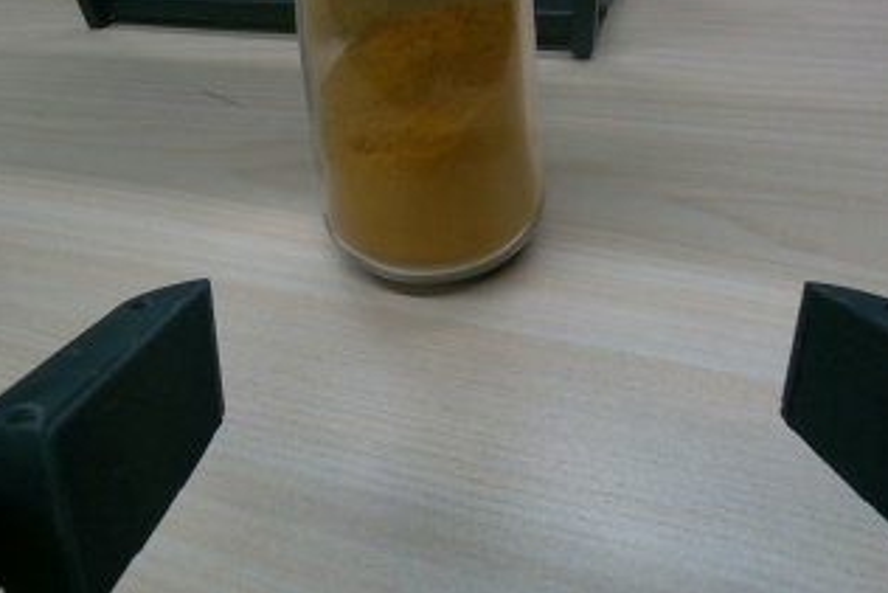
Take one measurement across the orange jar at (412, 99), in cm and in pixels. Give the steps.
Actual span ≈ 7.6 cm
Edge pixels: (309, 106), (525, 93)
Span in pixels = √((525 − 309)² + (106 − 93)²) = 216 px
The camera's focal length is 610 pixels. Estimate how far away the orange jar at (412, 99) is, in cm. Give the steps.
Distance = focal length × actual span ÷ span in pixels = 610 × 7.6 ÷ 216 = 21.5 cm
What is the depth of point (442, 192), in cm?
21.6
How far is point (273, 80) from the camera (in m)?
0.40
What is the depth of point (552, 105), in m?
0.35
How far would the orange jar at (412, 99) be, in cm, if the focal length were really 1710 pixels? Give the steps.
Distance = focal length × actual span ÷ span in pixels = 1710 × 7.6 ÷ 216 = 60.2 cm
